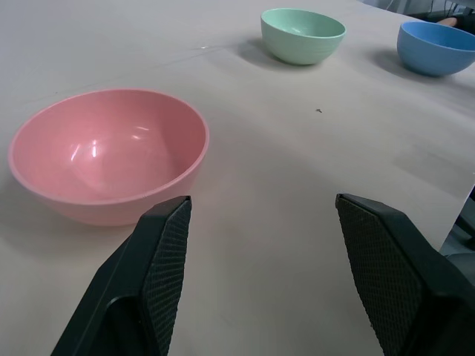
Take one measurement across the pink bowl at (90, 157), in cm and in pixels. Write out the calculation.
True size ≈ 12.0 cm
Endpoints: (8, 157), (203, 157)
Size in the image = 203 - 8 = 195 px
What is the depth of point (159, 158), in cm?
25.7
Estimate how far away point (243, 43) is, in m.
0.479
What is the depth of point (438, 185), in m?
0.284
